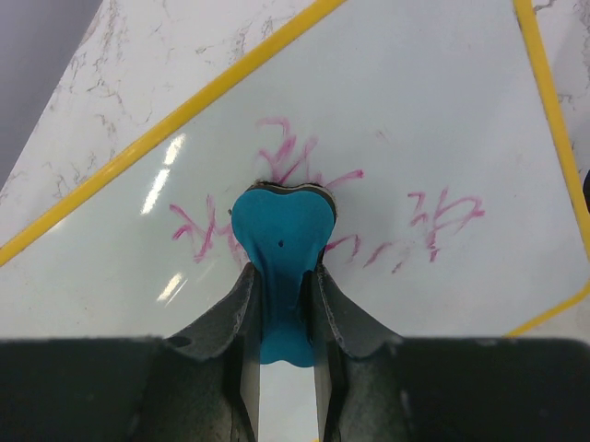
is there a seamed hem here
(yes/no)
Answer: no
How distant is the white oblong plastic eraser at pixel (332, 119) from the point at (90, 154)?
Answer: I can't tell, because I don't see any white oblong plastic eraser.
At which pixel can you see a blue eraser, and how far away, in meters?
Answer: (281, 230), 0.127 m
